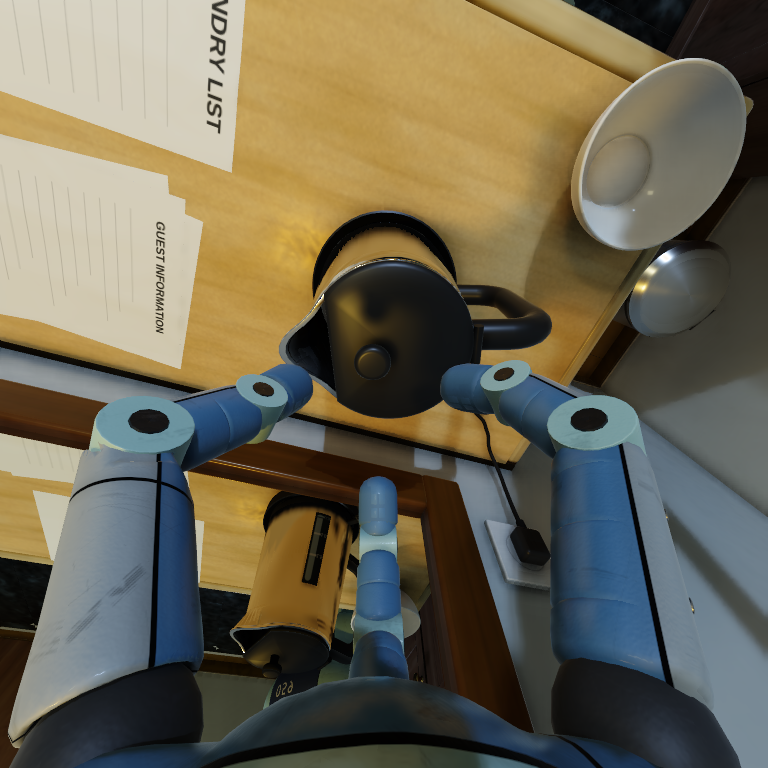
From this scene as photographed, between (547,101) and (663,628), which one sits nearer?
(663,628)

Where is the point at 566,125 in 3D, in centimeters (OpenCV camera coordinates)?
(19.6, -27.8, 33.8)

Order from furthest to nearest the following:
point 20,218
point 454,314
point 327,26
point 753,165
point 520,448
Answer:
point 753,165 → point 520,448 → point 20,218 → point 327,26 → point 454,314

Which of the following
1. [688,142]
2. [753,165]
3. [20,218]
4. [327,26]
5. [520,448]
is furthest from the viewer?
[753,165]

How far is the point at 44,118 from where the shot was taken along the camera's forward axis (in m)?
0.33

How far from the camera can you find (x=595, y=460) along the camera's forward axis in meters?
0.06

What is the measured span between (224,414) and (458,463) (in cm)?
50.8

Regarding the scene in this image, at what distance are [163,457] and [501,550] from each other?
431mm

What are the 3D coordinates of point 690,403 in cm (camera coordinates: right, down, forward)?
(93.1, 5.9, 95.5)

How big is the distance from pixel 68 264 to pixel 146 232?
4.49 inches

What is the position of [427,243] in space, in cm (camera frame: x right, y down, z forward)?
(4.2, -13.6, 30.4)

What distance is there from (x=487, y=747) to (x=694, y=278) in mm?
1113

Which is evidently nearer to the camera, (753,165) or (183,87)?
(183,87)

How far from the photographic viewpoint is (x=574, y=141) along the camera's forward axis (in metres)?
0.34

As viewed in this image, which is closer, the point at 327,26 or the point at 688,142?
the point at 327,26

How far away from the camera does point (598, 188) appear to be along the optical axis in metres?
0.36

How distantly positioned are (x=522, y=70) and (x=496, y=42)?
0.04m

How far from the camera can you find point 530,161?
35.2 centimetres

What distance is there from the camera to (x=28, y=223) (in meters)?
0.37

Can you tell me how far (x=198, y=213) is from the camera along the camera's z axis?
0.37m

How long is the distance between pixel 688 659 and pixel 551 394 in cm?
5.5

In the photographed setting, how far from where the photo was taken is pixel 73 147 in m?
0.34

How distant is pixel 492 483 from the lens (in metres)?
0.52
